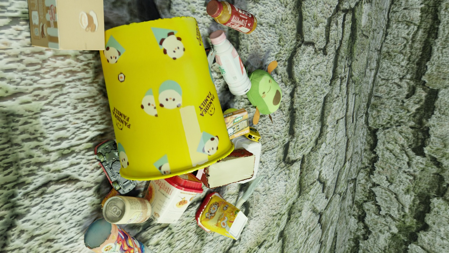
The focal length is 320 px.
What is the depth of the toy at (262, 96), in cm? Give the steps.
Endpoints: (264, 70), (272, 121)
Real size ≈ 17.2 cm
Size in the image = √((272 - 264)² + (121 - 70)²) = 52 px
Depth = focal length · real size / size in the image = 320 · 17.2 / 52 = 105.8 cm
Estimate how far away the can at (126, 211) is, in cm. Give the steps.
Endpoints: (102, 209), (151, 209)
Real size ≈ 10.9 cm
Size in the image = 151 - 102 = 49 px
Depth = focal length · real size / size in the image = 320 · 10.9 / 49 = 71.2 cm
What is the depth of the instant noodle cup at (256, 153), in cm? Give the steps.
Endpoints: (243, 136), (249, 181)
Real size ≈ 15.6 cm
Size in the image = √((249 - 243)² + (181 - 136)²) = 45 px
Depth = focal length · real size / size in the image = 320 · 15.6 / 45 = 110.9 cm
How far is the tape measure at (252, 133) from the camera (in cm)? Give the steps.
Endpoints: (246, 133), (258, 141)
Real size ≈ 4.9 cm
Size in the image = √((258 - 246)² + (141 - 133)²) = 14 px
Depth = focal length · real size / size in the image = 320 · 4.9 / 14 = 112.0 cm
